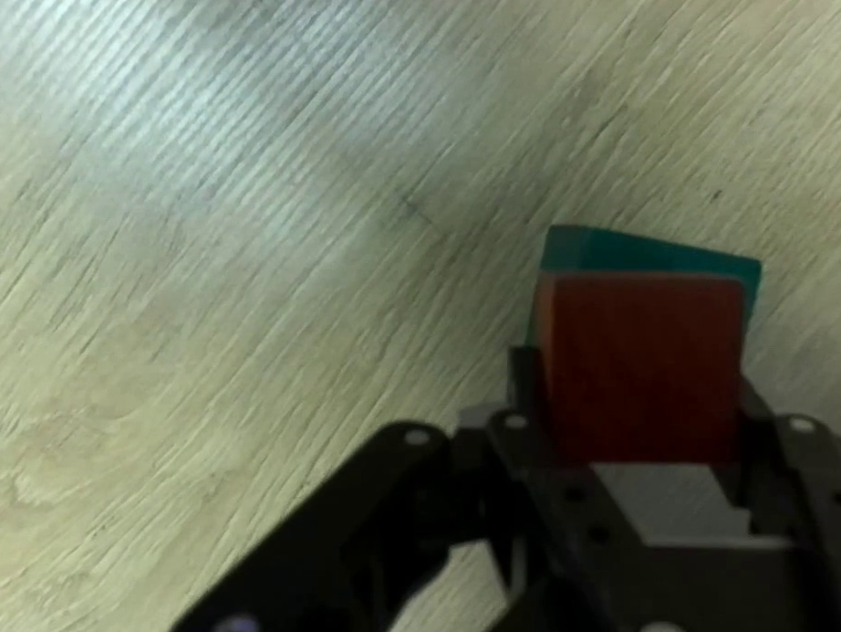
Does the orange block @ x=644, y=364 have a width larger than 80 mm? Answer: No.
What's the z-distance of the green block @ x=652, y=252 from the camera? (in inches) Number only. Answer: 7.6
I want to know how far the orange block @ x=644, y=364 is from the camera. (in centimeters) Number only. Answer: 14.2
